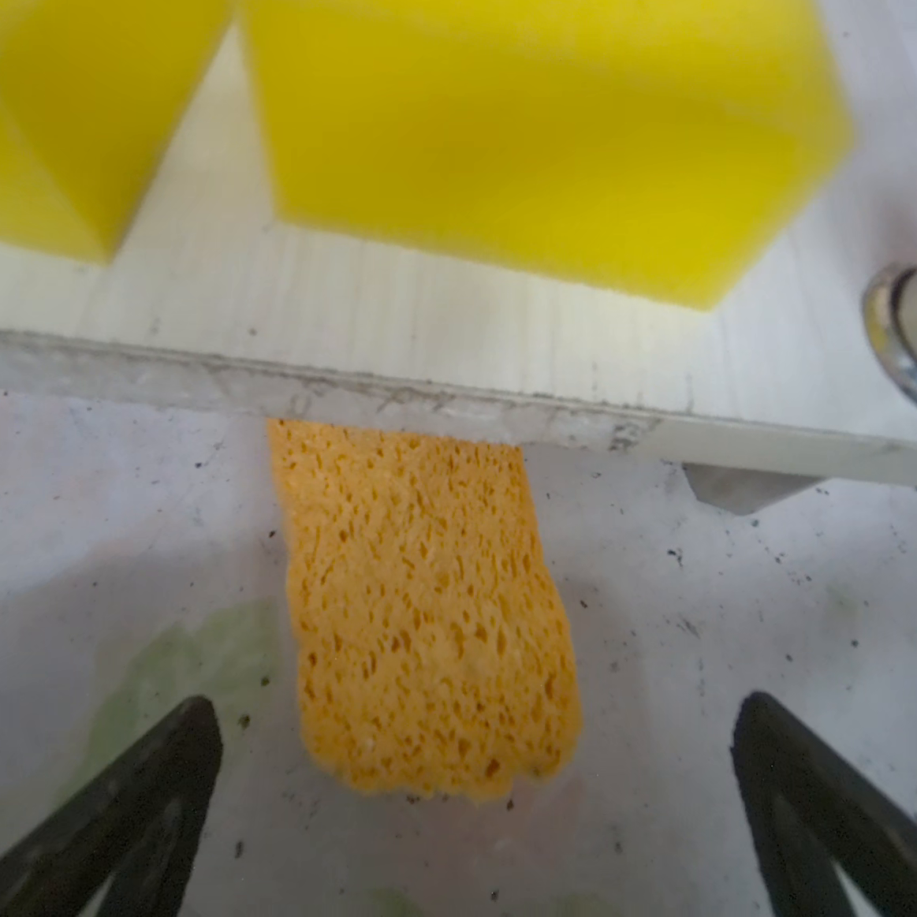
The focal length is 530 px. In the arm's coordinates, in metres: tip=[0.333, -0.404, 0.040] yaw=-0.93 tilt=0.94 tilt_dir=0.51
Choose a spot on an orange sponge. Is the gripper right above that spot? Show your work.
Orange sponge: pixel (426, 594)
Spot straight below the gripper: (476, 734)
Offset right in the picture ≈ -0.009 m
Offset up in the picture ≈ 0.021 m
Picture right, in the arm's axes = (cos(yaw), sin(yaw)) = (cos(-0.93), sin(-0.93)) = (0.598, -0.802)
Picture up, in the arm's axes = (-sin(yaw), cos(yaw)) = (0.802, 0.598)
Move = offset right × picture right + offset up × picture up = -0.009 × (0.598, -0.802) + 0.021 × (0.802, 0.598) = (0.011, 0.020) m
Goal = tip + move = (0.333, -0.404) + (0.011, 0.020) = (0.344, -0.384) m
Distance to move = √(0.011² + 0.020²) = 0.023 m
Lined up (within 0.02 m)? 0.023 ≥ 0.02, so no
